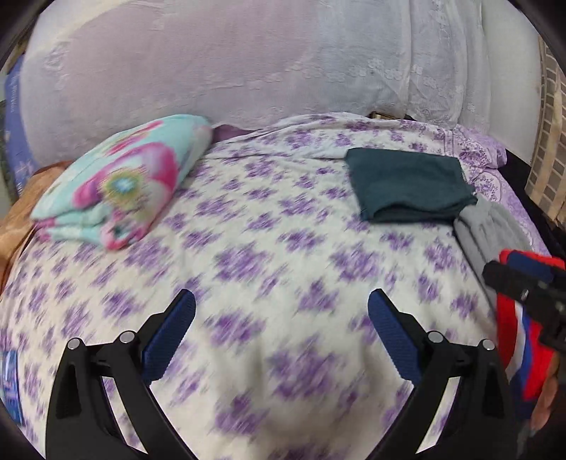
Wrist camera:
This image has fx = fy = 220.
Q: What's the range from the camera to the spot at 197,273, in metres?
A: 0.273 metres
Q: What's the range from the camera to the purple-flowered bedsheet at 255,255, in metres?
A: 0.300 metres
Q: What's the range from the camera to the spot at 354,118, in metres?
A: 0.511 metres
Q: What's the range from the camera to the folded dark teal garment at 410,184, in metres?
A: 0.367 metres
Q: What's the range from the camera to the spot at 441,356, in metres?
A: 0.050 metres
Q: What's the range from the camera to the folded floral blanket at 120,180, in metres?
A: 0.271 metres
